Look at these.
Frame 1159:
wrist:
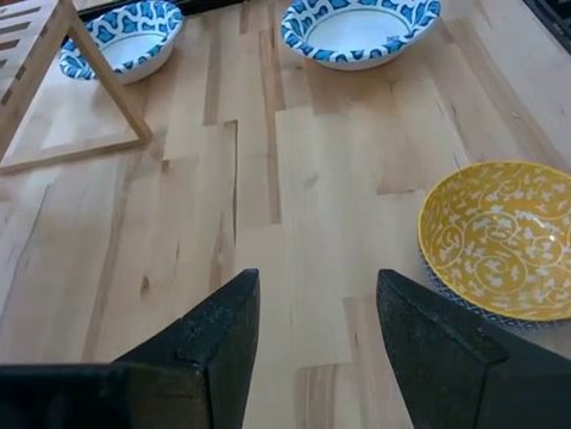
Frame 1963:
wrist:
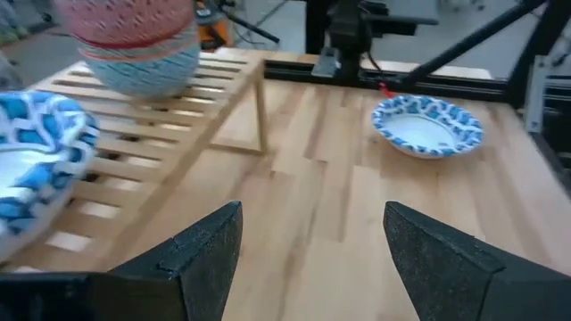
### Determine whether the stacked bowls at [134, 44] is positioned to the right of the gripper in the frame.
no

